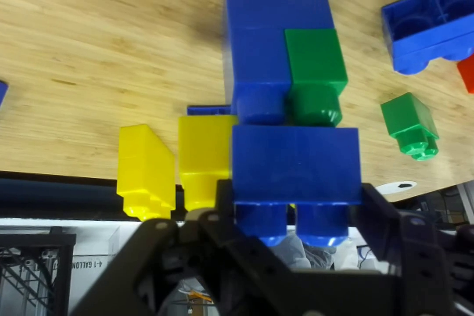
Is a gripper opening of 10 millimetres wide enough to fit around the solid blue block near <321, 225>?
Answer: No
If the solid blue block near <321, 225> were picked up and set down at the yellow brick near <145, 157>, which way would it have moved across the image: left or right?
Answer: Left
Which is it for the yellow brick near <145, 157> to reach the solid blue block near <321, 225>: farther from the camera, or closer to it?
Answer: Closer
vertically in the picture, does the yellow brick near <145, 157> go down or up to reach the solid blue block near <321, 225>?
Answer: Down
